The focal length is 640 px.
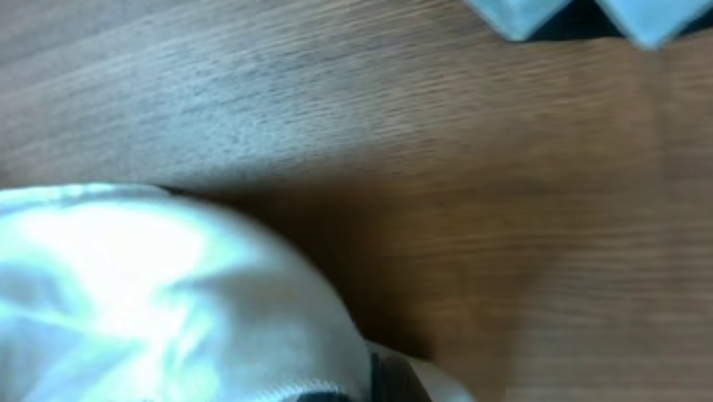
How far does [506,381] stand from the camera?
0.796 ft

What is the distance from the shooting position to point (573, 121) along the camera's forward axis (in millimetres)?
211

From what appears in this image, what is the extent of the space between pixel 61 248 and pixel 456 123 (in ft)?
0.68

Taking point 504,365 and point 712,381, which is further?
point 504,365

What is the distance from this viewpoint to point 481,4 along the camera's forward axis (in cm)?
18.1

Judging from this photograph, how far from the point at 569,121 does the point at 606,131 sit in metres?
0.01

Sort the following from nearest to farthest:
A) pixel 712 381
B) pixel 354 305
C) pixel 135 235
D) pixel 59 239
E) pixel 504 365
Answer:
pixel 712 381 → pixel 504 365 → pixel 354 305 → pixel 135 235 → pixel 59 239

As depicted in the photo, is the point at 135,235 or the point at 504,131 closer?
the point at 504,131

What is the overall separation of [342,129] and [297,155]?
0.077 ft

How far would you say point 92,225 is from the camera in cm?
30.1

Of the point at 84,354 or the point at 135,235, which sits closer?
the point at 135,235

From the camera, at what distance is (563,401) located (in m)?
0.23

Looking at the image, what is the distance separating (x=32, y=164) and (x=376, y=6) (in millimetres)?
204

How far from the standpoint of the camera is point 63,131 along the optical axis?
0.31m

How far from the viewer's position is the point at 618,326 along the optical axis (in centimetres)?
22.0

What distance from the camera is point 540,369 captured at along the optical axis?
23.6 centimetres

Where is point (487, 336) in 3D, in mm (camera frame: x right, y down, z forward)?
(50, 51, 242)

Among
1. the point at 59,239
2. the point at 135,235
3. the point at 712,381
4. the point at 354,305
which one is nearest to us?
the point at 712,381

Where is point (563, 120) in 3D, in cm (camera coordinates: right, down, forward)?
(7.1, -2.8, 21.2)

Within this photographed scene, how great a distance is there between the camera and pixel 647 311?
21.5 centimetres

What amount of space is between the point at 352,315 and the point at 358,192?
52 mm

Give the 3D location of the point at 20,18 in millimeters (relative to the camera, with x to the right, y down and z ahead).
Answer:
(-165, -90, 308)

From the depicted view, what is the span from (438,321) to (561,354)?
4.7 cm
